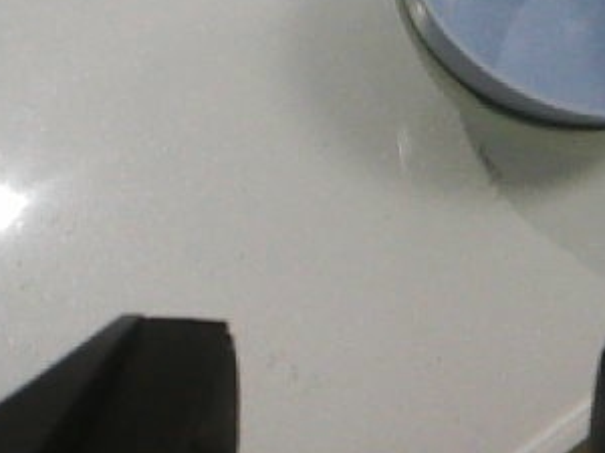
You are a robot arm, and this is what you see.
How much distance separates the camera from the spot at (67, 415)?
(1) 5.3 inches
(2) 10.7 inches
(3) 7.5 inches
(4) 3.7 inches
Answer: (4) 3.7 inches
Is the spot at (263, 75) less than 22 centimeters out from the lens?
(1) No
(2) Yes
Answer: (1) No
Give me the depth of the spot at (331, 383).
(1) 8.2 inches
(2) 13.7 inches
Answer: (2) 13.7 inches
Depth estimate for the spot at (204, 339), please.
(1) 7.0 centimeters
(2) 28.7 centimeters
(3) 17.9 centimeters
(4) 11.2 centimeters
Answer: (4) 11.2 centimeters
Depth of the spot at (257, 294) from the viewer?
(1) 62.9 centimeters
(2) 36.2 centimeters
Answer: (2) 36.2 centimeters
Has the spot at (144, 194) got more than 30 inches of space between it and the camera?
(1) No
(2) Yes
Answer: (1) No
